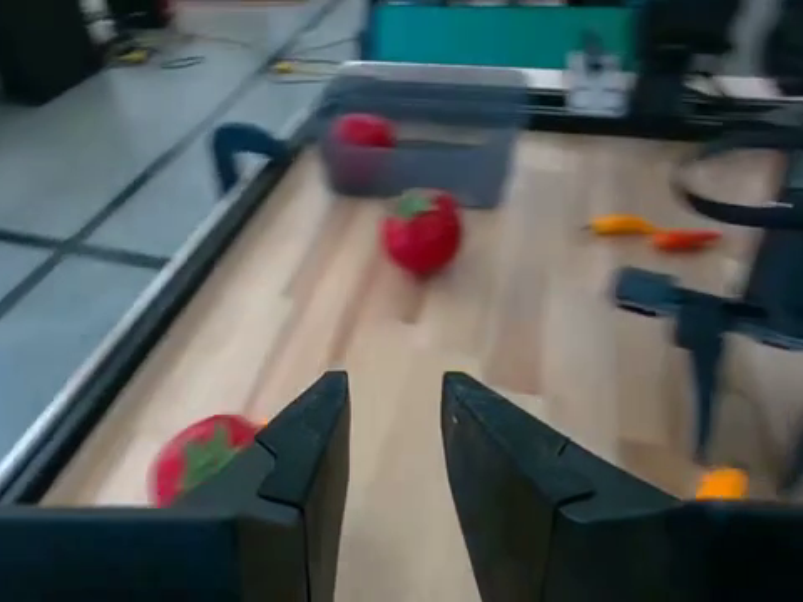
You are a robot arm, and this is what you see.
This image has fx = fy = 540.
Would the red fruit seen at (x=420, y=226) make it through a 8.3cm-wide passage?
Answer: Yep
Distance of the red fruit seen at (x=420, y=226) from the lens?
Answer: Around 0.407m
